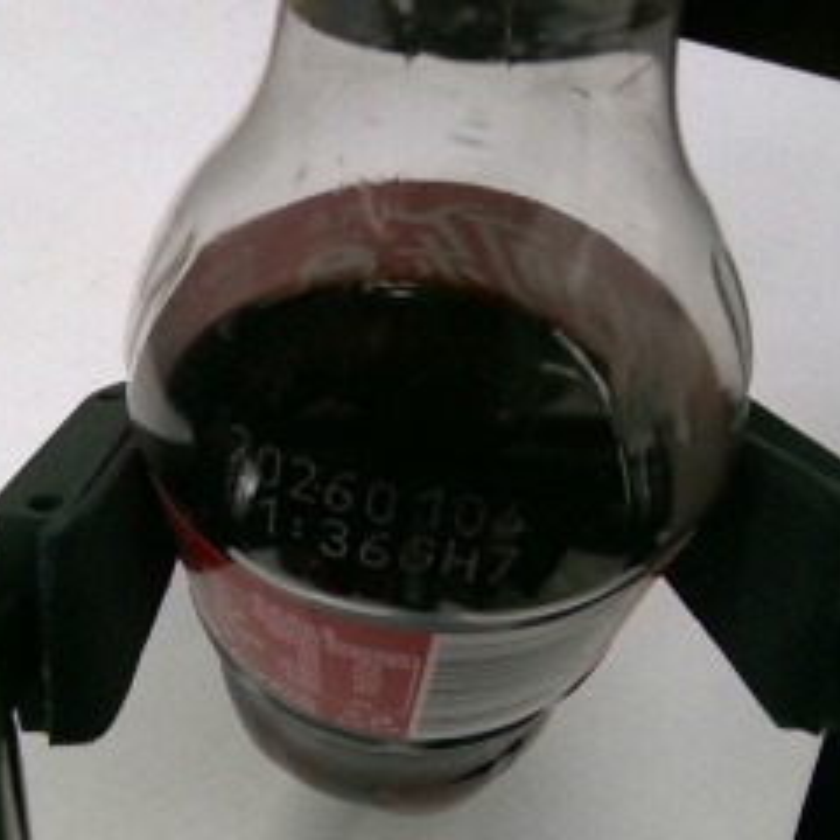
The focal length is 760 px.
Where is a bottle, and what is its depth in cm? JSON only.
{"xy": [442, 323], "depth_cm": 6.6}
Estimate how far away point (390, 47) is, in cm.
6.0
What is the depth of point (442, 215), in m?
0.065
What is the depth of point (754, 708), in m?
0.194
